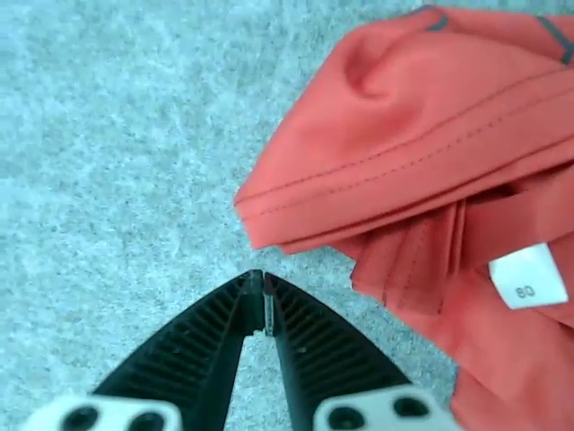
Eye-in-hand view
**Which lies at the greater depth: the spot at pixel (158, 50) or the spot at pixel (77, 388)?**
the spot at pixel (77, 388)

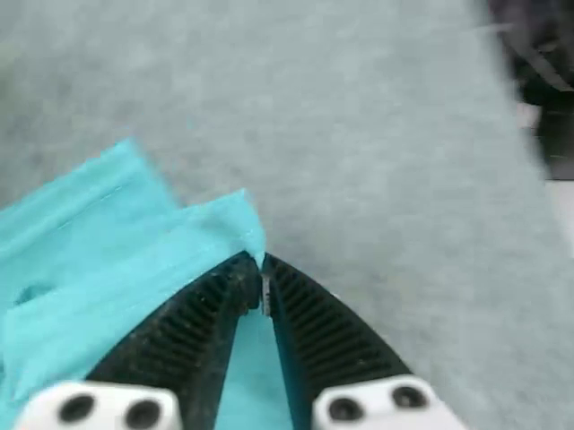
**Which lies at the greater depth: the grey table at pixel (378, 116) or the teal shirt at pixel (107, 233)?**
the grey table

